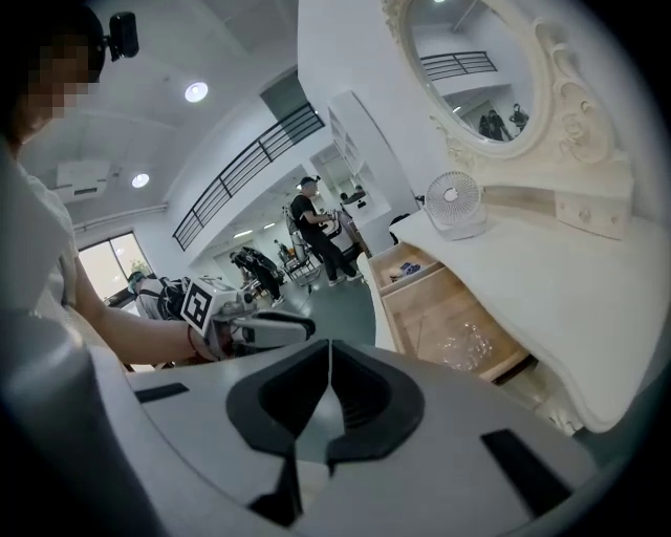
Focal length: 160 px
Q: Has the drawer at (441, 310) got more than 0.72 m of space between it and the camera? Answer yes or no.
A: no
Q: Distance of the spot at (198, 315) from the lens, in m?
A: 0.174 m
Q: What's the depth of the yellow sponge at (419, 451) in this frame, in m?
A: yellow sponge not visible
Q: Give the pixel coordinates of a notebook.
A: not in the image
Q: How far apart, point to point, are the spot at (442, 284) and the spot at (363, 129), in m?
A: 1.464 m
